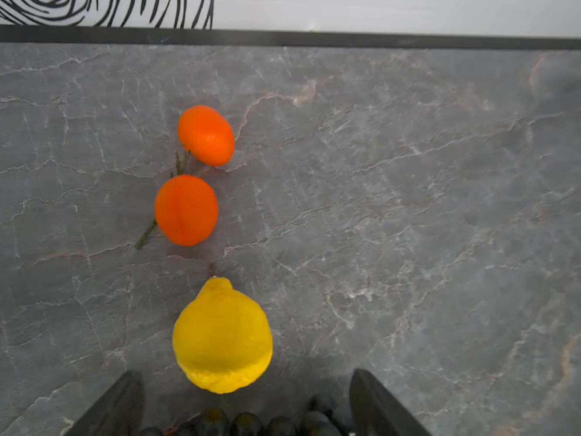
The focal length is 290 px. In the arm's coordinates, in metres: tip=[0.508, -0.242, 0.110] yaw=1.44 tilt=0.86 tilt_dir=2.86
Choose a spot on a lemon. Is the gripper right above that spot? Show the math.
Lemon: at (223, 345)
Where the gripper would land: (229, 365)
Gap right in the image ≈ -0.004 m
Gap up in the image ≈ 0.009 m
Image right, in the arm's axes = (cos(yaw), sin(yaw)) = (cos(1.44), sin(1.44)) = (0.130, 0.991)
Image up, in the arm's axes = (-sin(yaw), cos(yaw)) = (-0.991, 0.130)
Move = gap right × image right + gap up × image up = -0.004 × (0.130, 0.991) + 0.009 × (-0.991, 0.130) = (-0.009, -0.003) m
Goal = tip + move = (0.508, -0.242) + (-0.009, -0.003) = (0.499, -0.245) m
Length of the move = √((-0.009)² + (-0.003)²) = 0.009 m
Lined up (within 0.02 m)? 0.009 < 0.02, so yes
